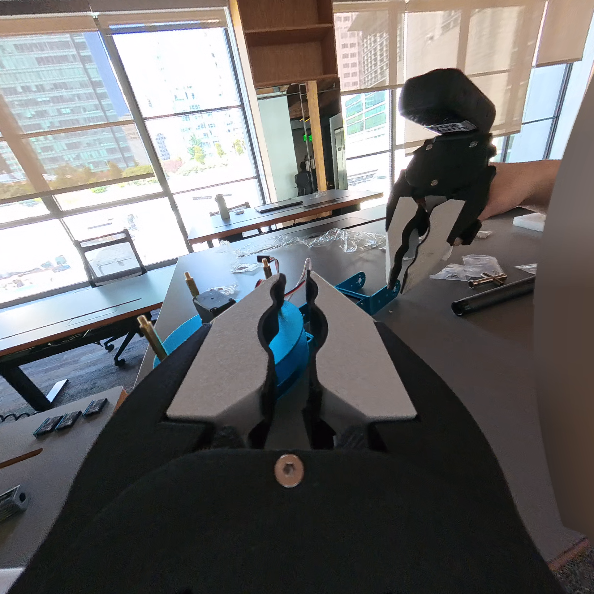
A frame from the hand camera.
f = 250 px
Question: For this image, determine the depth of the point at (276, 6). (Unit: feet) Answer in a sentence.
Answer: It's 8.3 ft away.

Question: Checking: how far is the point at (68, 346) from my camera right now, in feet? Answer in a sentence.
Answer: The camera is 4.6 ft from the point at (68, 346).

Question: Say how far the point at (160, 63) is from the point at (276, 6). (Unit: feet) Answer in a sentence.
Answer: I'd say 4.4 ft.

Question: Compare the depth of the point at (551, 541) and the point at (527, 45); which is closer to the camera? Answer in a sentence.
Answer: The point at (551, 541) is closer.

